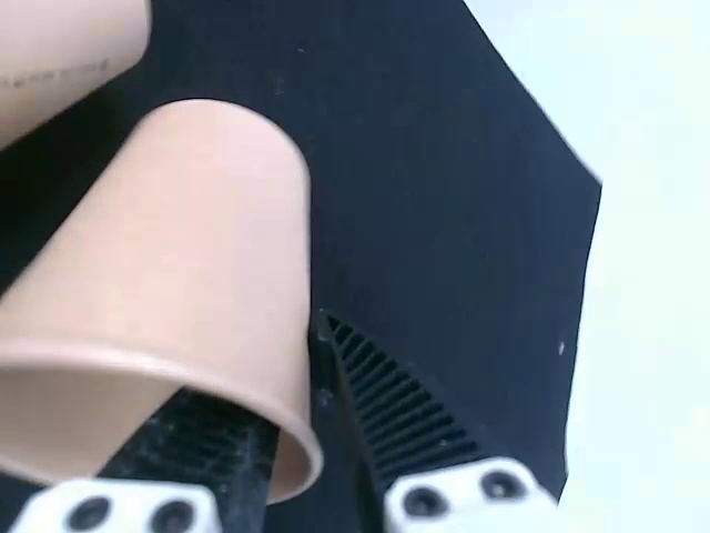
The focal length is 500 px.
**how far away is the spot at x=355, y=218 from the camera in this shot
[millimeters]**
The camera is 270 mm from the spot at x=355, y=218.

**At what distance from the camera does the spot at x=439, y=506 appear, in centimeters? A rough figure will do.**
It's 8 cm away.

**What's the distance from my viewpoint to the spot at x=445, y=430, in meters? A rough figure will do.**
About 0.10 m from the camera.

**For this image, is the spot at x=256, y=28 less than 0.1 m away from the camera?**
No

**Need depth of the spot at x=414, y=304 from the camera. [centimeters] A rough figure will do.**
It's about 30 cm away.

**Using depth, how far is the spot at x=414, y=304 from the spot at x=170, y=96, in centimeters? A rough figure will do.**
About 17 cm, straight-line.

